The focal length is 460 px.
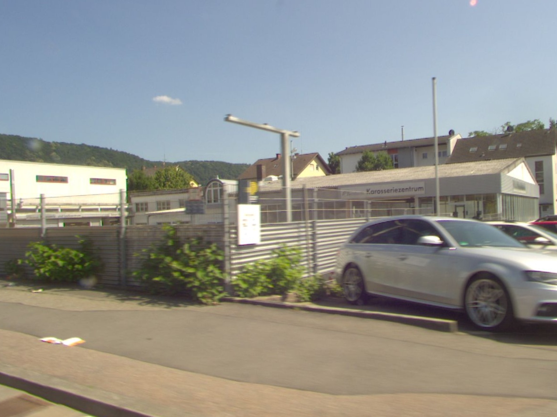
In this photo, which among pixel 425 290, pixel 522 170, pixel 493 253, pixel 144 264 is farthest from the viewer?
pixel 522 170

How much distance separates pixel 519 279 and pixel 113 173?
76.5m

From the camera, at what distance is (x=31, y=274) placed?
10321 millimetres

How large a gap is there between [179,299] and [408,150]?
64.7 metres

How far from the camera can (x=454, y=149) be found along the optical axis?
65.3 m

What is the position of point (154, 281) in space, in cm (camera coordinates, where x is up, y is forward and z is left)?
(-113, 770, 198)

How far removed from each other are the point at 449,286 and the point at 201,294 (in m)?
3.46

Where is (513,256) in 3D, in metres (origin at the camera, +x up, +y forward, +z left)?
(-0.54, 5.24, -2.77)

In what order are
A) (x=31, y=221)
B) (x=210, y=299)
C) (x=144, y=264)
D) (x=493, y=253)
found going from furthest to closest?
(x=31, y=221), (x=144, y=264), (x=210, y=299), (x=493, y=253)

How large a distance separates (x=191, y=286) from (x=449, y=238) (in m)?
3.83

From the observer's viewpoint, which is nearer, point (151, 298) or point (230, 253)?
point (230, 253)

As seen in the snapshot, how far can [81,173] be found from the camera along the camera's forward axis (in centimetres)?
7145

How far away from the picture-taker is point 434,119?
47.4 feet

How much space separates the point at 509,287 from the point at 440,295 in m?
1.07

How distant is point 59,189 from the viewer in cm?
6871

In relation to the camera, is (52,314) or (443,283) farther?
(52,314)

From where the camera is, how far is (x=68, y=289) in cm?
904

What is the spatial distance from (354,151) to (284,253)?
66548 millimetres

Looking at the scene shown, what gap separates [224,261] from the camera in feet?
23.0

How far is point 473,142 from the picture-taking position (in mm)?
64847

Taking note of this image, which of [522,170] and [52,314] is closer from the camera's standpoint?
[52,314]

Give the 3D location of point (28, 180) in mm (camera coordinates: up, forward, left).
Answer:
(3598, 65418, 32999)

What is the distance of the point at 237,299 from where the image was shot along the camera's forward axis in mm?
7106
